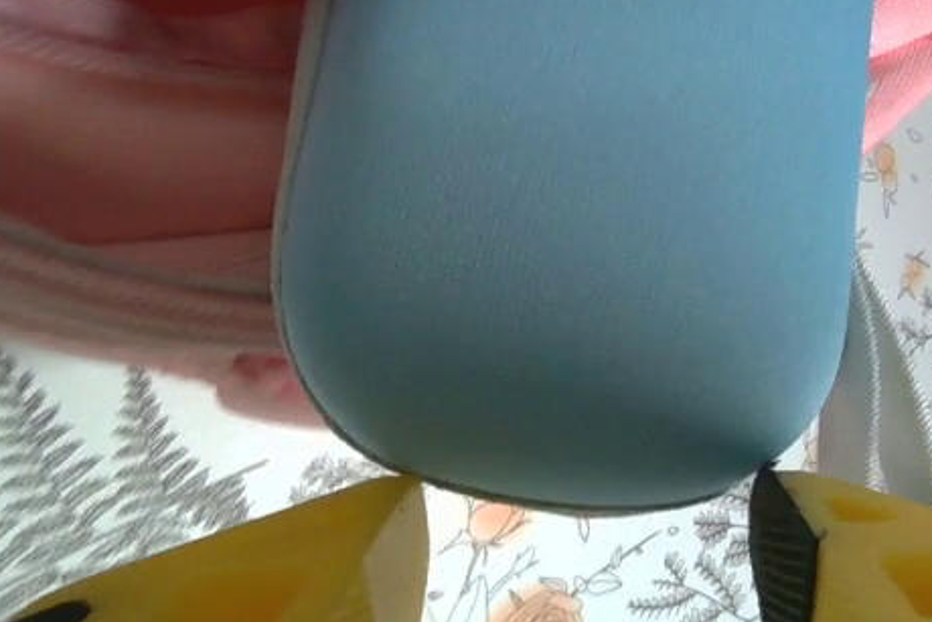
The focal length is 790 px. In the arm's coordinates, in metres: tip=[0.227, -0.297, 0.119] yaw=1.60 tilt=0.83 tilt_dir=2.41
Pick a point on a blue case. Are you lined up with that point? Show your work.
Blue case: at (574, 138)
Where the gripper would land if lowered straight down: (595, 508)
Offset right in the picture ≈ -0.009 m
Offset up in the picture ≈ 0.041 m
Picture right, in the arm's axes = (cos(yaw), sin(yaw)) = (cos(1.60), sin(1.60)) = (-0.029, 1.000)
Picture up, in the arm's axes = (-sin(yaw), cos(yaw)) = (-1.000, -0.029)
Move = offset right * picture right + offset up * picture up = -0.009 * (-0.029, 1.000) + 0.041 * (-1.000, -0.029) = (-0.041, -0.010) m
Goal = tip + move = (0.227, -0.297) + (-0.041, -0.010) = (0.186, -0.307) m
Distance to move = sqrt((-0.041)^2 + (-0.010)^2) = 0.042 m
Lined up (within 0.02 m)? 0.042 >= 0.02, so no
